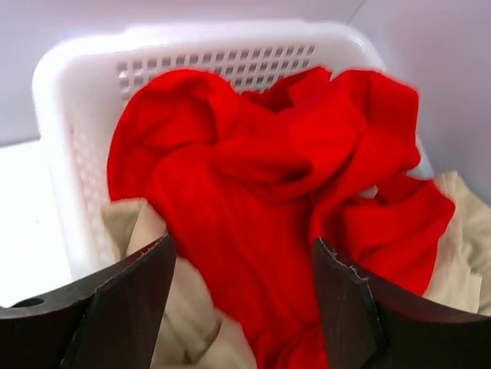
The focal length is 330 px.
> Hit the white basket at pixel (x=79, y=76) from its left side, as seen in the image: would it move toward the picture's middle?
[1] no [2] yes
[2] yes
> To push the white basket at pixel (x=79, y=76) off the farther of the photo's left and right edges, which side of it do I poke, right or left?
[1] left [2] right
[1] left
